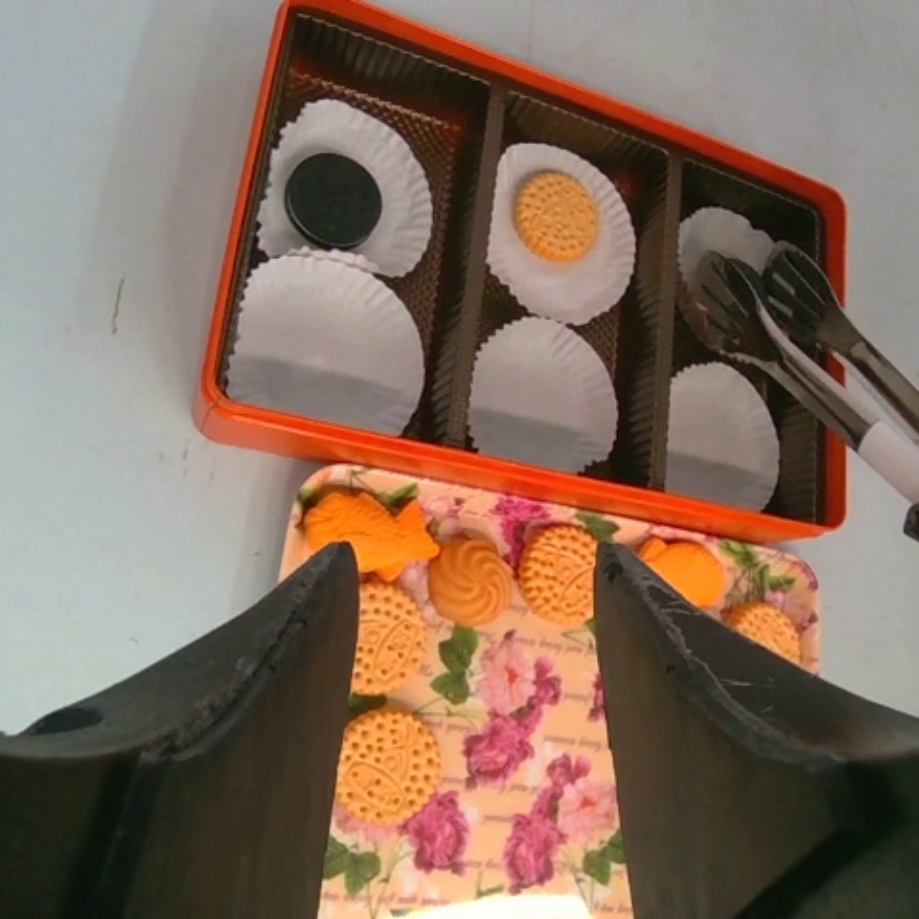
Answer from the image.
How wide is the black cookie at pixel 334,198, so I know how far to open the claw?
=> 1.8 in.
The black cookie at pixel 334,198 is how far from the camera?
=> 15.3 in.
Along the viewing direction, how far away is the orange cookie at pixel 558,215?
=> 17.2 in.
